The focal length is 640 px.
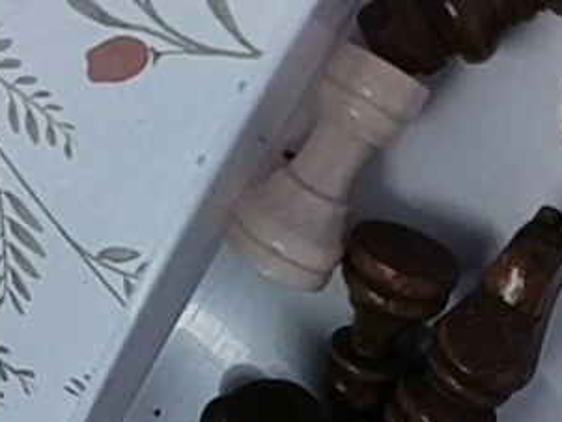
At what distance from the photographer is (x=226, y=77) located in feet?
0.306

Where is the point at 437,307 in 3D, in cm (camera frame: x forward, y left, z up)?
(8.3, -2.1, -1.3)

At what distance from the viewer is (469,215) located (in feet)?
0.295

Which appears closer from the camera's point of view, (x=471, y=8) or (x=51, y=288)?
(x=471, y=8)

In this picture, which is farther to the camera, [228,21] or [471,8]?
[228,21]

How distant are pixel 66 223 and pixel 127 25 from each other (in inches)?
1.36

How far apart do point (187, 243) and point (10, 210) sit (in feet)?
0.112

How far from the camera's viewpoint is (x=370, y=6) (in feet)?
0.248

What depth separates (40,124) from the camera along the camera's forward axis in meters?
0.100

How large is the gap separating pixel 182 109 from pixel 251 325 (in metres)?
0.036

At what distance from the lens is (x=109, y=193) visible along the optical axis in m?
0.101

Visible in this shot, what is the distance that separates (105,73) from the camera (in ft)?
0.316

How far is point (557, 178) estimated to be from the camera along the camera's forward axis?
0.282 feet

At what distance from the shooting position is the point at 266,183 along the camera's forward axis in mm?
85

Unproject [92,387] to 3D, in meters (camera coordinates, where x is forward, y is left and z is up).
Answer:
(0.110, 0.035, -0.032)

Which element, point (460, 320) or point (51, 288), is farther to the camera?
point (51, 288)

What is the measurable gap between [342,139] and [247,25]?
0.079 feet

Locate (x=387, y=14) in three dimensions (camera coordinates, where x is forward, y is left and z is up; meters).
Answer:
(0.074, -0.013, 0.024)

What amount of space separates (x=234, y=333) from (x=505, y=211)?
0.047 meters

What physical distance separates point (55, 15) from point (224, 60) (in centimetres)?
3.0

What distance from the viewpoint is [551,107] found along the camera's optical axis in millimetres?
84
